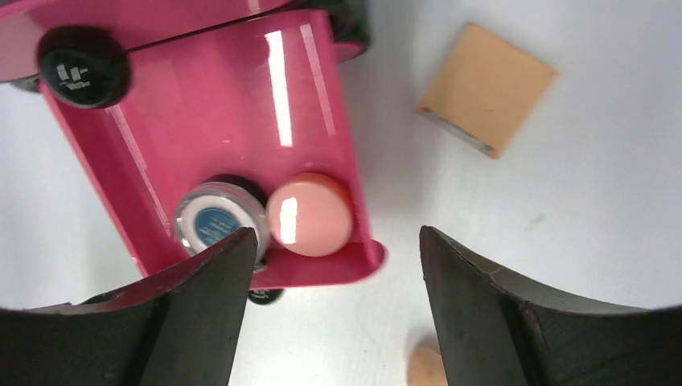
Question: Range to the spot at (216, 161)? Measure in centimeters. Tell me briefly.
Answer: Its depth is about 23.0 cm.

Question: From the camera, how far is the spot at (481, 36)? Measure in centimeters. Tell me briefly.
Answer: Estimated at 22.5 cm.

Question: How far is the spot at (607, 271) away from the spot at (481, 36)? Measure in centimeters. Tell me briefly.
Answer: ~18.5 cm

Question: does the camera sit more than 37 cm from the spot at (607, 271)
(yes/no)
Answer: no

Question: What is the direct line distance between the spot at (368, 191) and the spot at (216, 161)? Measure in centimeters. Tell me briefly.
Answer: Roughly 11.3 cm in a straight line.

